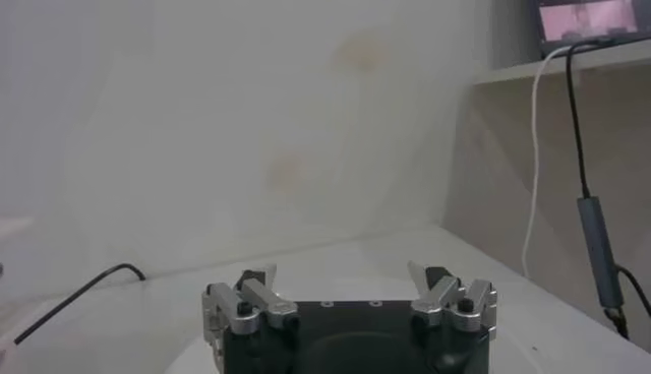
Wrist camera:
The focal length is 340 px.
How much farther away does the spot at [628, 174] sit than the spot at [198, 78]? Tell me briefly. Around 18.0 centimetres deeper.
What's the distance from my viewpoint to the spot at [401, 25]? Tell me briefly. 57.4 centimetres, roughly.
Straight-line distance, the spot at [272, 124] to the spot at [514, 360]? Tell me briefly. About 45.4 centimetres apart.
I'm trying to tell which is farther from the camera, the spot at [272, 124] or the spot at [514, 360]. Tell me briefly. Looks like the spot at [272, 124].
What's the depth to the spot at [375, 165]? Tell me briefly. Maybe 61.2 centimetres.
Give me the depth of the spot at [118, 259]. Tell me briefly. The camera is 54.6 centimetres from the spot at [118, 259].
Distance of the spot at [118, 259] relative to the spot at [375, 165]? Tell me briefly. That's roughly 46.5 centimetres.
